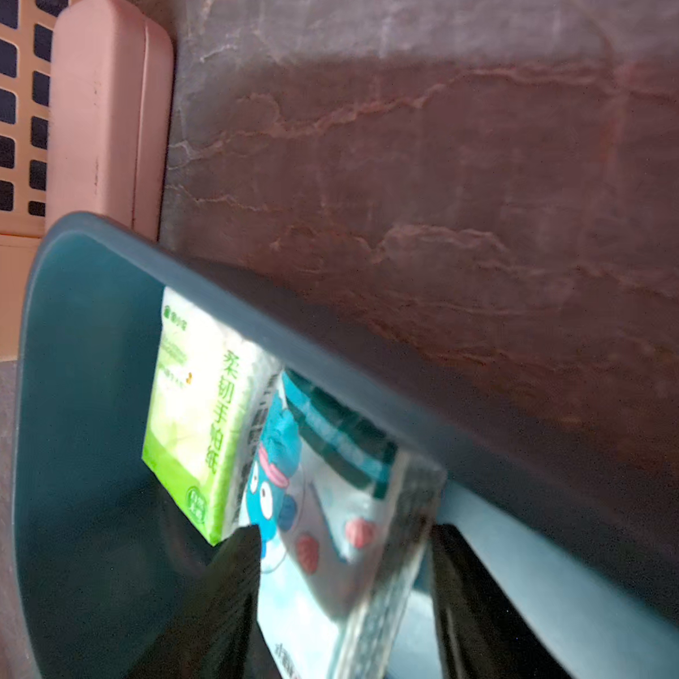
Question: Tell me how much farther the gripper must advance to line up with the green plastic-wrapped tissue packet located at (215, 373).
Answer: About 4.2 cm.

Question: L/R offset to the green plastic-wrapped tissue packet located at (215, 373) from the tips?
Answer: 4.1 cm left.

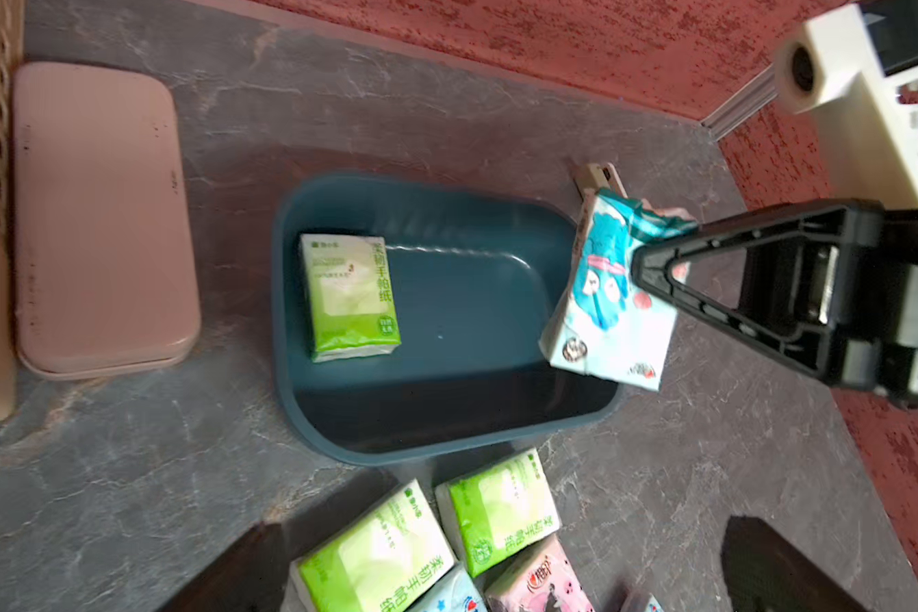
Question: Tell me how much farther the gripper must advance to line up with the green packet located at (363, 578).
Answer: About 8.7 cm.

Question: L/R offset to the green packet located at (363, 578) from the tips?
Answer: 7.4 cm left.

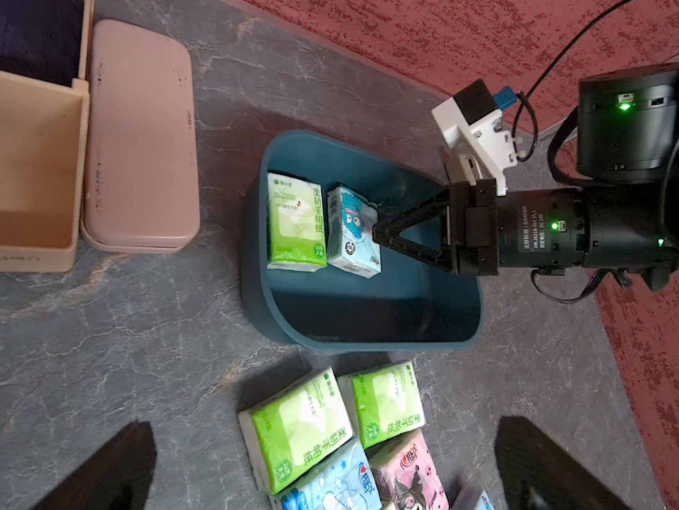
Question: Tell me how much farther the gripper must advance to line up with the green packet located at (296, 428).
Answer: About 10.6 cm.

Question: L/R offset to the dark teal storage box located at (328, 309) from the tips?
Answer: 0.2 cm right.

